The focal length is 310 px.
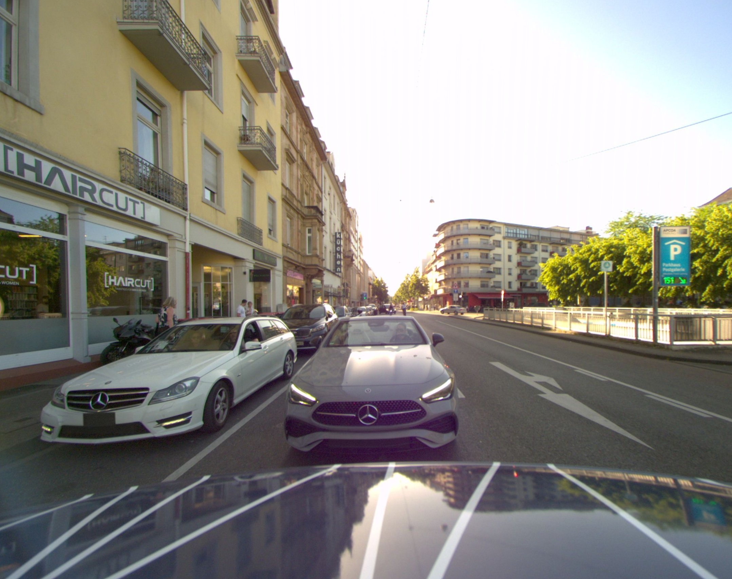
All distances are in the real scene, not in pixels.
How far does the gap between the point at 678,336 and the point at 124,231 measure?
16.1 m

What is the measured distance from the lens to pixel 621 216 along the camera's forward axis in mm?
40826

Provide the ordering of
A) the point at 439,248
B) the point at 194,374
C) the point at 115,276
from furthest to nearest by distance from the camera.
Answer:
the point at 439,248
the point at 115,276
the point at 194,374

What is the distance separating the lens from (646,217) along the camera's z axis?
133 ft

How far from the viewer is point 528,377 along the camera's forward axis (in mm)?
6456

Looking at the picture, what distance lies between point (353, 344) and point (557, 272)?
33007mm

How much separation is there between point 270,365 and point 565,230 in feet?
261

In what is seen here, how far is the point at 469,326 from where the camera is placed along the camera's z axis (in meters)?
21.5

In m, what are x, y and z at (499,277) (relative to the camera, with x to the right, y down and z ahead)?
(27.67, -2.27, 61.55)

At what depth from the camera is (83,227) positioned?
7.68 meters

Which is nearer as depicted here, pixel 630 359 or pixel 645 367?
pixel 645 367

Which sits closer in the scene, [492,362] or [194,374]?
[194,374]

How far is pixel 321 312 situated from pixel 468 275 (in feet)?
170

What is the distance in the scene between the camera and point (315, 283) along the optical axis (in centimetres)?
2758

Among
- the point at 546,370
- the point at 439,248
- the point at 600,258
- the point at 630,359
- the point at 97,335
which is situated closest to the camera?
the point at 546,370

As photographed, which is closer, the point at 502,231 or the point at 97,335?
the point at 97,335

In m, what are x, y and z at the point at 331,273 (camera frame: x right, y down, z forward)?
(-3.72, -1.68, 35.14)

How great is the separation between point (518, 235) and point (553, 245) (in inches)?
430

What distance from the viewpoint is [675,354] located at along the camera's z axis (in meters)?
8.45

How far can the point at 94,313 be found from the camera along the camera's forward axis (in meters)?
29.2

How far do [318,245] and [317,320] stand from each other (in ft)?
49.0

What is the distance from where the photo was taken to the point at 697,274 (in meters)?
17.9

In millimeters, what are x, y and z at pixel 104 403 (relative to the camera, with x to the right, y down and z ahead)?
(-2734, 1209, 3439)
